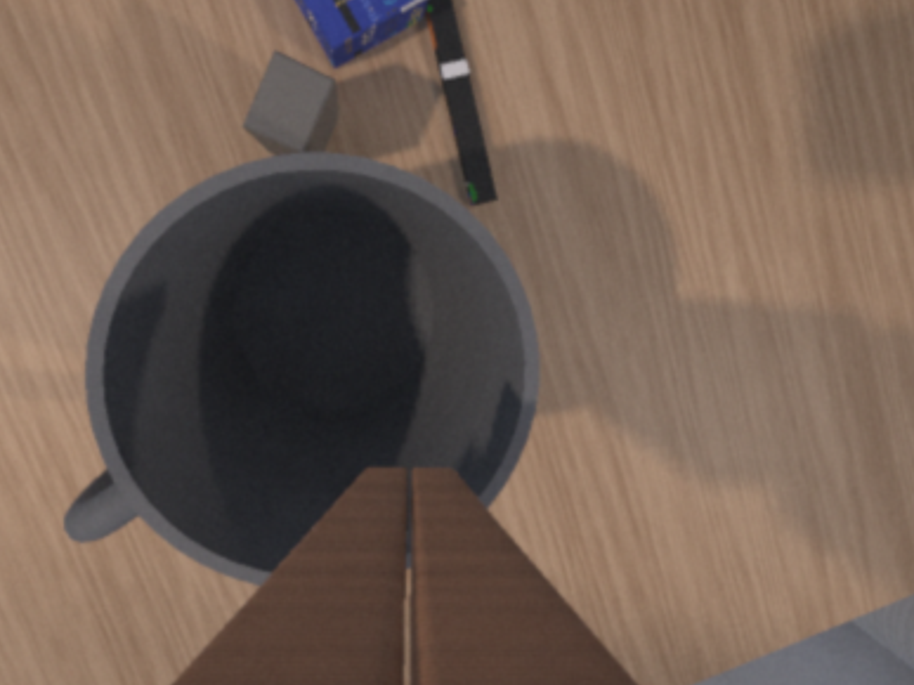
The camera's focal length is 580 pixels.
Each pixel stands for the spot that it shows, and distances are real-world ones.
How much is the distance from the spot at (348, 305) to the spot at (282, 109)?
roughly 8.3 cm
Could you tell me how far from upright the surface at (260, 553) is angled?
roughly 0 deg
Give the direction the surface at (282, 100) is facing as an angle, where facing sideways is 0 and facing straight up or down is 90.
roughly 90 deg
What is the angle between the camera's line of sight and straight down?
roughly 15 deg
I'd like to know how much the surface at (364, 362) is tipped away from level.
roughly 0 deg
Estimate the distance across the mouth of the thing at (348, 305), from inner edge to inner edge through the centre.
roughly 8.8 cm
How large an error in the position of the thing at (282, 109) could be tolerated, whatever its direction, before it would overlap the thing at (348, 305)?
roughly 0.7 cm
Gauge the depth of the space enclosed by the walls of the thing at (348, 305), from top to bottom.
roughly 10.2 cm
